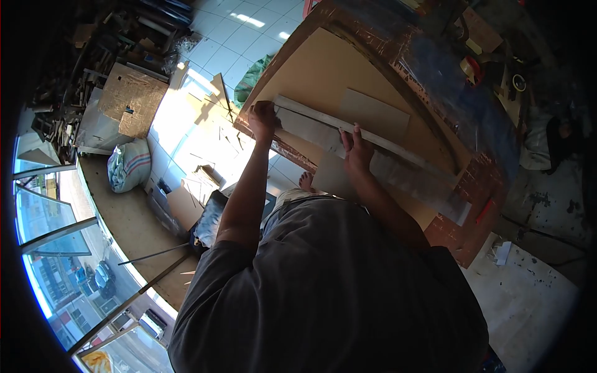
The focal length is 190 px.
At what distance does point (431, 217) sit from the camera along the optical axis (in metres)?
0.593

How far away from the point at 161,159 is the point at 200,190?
0.708m

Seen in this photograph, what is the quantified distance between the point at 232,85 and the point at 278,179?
0.933 metres

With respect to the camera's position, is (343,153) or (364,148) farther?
(343,153)

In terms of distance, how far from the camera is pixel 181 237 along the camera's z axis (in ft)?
5.346

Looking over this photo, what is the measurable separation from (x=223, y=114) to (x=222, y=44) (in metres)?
0.827

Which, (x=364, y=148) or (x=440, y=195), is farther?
(x=440, y=195)

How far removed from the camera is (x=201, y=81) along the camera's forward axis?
4.850 feet

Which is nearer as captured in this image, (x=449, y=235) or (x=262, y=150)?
(x=262, y=150)

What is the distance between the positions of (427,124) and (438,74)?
224mm

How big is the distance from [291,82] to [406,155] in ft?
1.383

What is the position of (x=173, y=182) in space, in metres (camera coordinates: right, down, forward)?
(-1.348, 0.008, 1.614)

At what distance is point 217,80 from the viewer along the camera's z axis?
146.9 centimetres

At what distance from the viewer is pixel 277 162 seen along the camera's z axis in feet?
5.023

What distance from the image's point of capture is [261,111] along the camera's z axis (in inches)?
21.17

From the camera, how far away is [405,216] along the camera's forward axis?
0.420m

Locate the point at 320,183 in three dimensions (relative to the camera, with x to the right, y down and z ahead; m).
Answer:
(0.044, 0.006, 0.589)

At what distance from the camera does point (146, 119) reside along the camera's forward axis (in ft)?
4.860

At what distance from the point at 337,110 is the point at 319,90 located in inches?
3.50

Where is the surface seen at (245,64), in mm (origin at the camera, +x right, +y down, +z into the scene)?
(-547, -1068, 1451)

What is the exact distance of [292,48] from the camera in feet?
1.782
